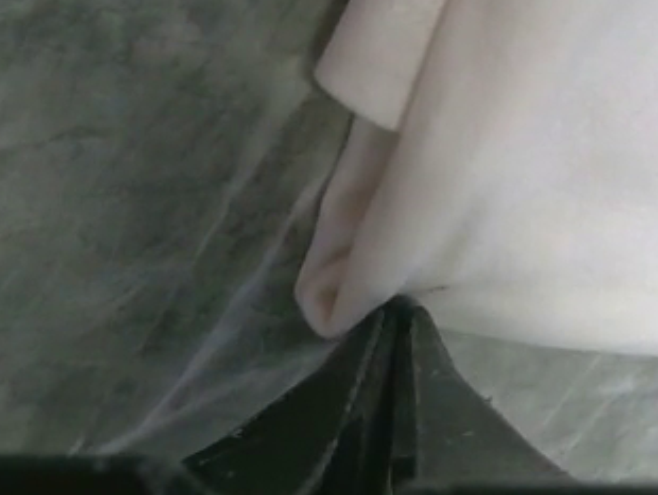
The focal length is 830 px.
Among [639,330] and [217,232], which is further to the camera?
[639,330]

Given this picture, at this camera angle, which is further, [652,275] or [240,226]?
[652,275]

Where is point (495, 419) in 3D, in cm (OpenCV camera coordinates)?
(1.9, 1.9, 9.1)

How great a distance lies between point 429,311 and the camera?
0.141 metres

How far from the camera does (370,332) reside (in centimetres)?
12.6

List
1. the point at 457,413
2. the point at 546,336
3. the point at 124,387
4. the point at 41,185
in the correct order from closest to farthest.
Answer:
the point at 457,413, the point at 41,185, the point at 124,387, the point at 546,336

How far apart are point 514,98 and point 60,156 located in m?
0.065

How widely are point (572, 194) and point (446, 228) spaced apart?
0.079ft

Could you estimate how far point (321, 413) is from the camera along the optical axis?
0.310ft

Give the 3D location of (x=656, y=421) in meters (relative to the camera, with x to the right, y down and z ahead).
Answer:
(0.086, 0.046, 0.211)

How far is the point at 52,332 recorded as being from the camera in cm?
12.7

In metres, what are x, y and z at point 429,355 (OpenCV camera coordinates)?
(0.014, 0.015, 0.114)

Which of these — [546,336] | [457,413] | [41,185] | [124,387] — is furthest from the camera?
[546,336]

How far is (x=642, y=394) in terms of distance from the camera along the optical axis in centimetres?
20.2

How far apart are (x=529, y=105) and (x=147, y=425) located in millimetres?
81

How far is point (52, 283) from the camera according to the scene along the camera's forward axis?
0.124m

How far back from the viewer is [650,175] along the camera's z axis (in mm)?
141

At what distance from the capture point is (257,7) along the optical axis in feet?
0.381

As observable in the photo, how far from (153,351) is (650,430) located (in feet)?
0.455

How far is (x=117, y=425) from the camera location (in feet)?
0.460

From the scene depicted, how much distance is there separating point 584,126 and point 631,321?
49mm

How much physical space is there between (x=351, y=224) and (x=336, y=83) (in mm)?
24
